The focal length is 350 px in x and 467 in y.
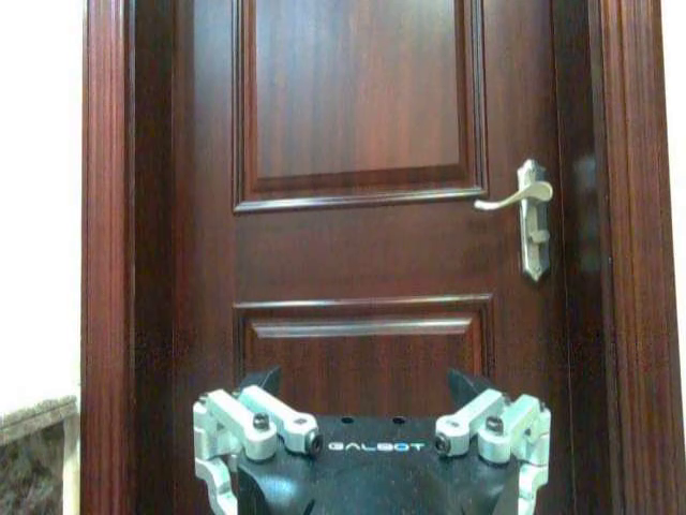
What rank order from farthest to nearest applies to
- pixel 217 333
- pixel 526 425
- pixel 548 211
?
pixel 217 333, pixel 548 211, pixel 526 425

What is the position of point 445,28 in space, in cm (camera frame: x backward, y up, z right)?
(-61.2, 30.9, 16.9)

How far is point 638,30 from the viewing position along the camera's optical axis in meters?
0.467

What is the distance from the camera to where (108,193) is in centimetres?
54.4

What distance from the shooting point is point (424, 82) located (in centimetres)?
61.3

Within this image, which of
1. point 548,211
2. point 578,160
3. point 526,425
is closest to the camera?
point 526,425

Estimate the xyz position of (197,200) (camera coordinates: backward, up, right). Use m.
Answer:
(-0.645, 0.085, -0.284)

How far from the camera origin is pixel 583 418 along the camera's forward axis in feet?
1.716

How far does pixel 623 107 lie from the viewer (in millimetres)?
471

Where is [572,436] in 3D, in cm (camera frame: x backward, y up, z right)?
(-55.0, -21.0, 35.6)

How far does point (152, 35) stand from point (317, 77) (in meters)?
0.291

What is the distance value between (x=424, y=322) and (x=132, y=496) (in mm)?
513

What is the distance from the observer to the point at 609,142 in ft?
1.552

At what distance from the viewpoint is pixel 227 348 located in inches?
24.79

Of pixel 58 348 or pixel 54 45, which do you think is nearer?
pixel 58 348

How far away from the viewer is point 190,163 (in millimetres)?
649

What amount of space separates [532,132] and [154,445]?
0.756m

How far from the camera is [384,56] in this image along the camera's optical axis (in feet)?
2.043

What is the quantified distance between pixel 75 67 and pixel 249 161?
0.990 feet

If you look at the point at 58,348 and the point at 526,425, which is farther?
the point at 58,348

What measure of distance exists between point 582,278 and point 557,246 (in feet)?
0.200

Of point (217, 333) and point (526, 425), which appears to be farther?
point (217, 333)

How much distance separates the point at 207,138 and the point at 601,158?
2.115ft
